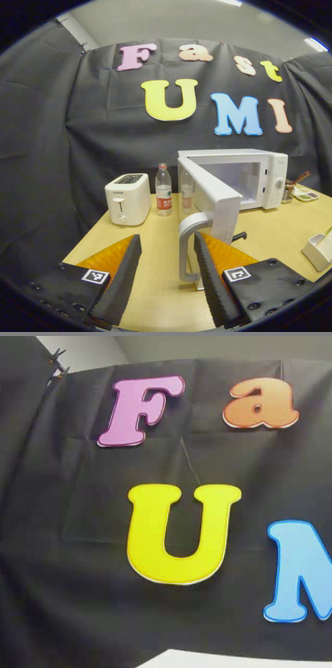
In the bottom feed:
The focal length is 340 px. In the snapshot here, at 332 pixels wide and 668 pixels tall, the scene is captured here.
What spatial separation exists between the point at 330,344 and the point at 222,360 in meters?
1.661

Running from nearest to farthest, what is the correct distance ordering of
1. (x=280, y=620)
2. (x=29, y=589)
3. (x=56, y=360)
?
(x=280, y=620) → (x=29, y=589) → (x=56, y=360)

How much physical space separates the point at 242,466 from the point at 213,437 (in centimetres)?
14.5

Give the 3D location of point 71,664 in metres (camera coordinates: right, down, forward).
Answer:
(-0.324, 0.532, 0.885)

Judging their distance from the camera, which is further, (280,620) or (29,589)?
(29,589)

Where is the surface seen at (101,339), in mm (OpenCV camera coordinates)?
(-637, -1530, 2474)

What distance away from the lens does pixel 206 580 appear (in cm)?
85.3

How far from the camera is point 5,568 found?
1.029 metres

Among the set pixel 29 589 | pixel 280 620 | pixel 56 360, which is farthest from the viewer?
pixel 56 360

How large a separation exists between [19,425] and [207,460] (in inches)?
27.86

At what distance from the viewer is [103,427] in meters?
1.114

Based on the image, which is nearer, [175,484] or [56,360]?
[175,484]

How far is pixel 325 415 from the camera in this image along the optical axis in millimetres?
928

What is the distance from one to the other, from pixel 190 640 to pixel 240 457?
0.597 metres

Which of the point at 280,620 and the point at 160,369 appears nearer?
the point at 280,620

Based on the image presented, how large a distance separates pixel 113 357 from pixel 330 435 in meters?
2.327

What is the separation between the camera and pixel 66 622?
35.91 inches

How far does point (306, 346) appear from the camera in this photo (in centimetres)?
224.5

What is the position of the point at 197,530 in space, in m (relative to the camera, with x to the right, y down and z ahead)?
(0.086, 0.088, 0.905)

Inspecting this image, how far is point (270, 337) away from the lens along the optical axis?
2.274m

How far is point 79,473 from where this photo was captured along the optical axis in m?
1.069

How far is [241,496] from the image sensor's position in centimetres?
90.5

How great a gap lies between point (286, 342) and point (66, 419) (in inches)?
79.28
